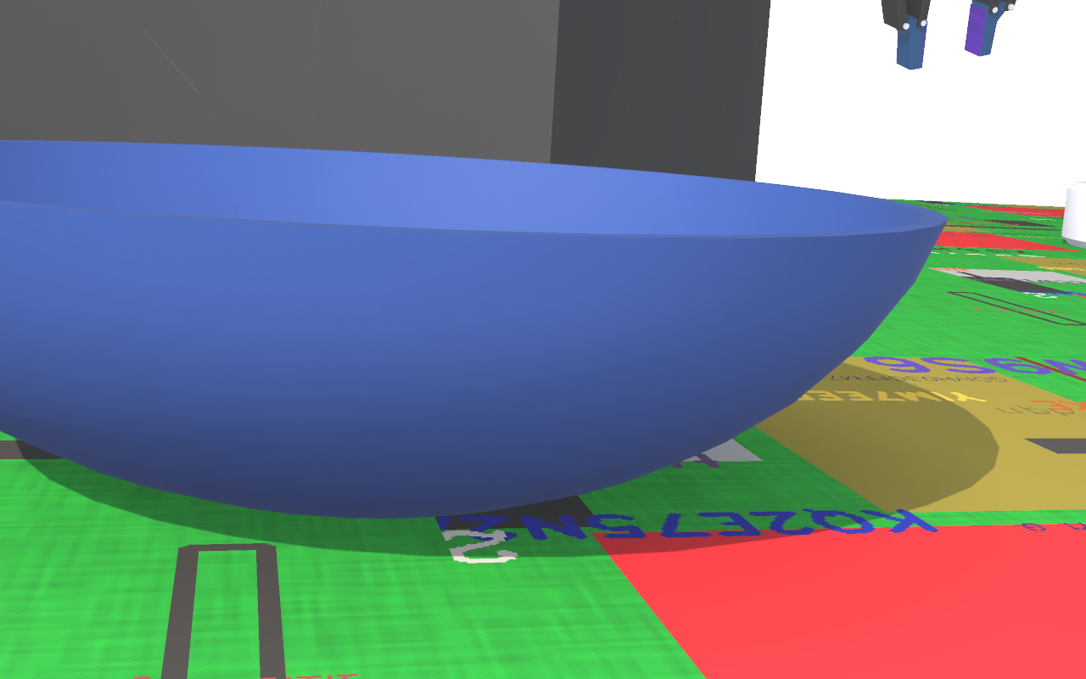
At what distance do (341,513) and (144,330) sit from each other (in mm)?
50

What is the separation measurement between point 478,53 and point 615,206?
11.8cm

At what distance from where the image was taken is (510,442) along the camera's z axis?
14.9 centimetres

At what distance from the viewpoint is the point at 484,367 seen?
13.7 cm

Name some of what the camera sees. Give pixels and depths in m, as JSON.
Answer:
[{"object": "bowl", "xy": [416, 318], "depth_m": 0.131}]

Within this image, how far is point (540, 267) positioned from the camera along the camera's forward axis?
5.16 inches

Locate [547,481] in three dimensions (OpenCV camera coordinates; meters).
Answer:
(0.001, 0.018, 0.164)

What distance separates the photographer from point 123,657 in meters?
0.134

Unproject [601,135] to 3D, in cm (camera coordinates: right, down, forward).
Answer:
(1.9, -6.7, 42.3)

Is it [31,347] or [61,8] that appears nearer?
[31,347]

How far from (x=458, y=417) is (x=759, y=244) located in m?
0.038

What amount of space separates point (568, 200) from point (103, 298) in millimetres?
171

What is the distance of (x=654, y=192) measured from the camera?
28.3cm

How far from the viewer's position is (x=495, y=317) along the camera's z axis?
0.436 ft

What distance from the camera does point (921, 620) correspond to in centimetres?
15.7

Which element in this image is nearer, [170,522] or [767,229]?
[170,522]

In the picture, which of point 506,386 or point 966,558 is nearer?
point 506,386

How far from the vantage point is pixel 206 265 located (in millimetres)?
127
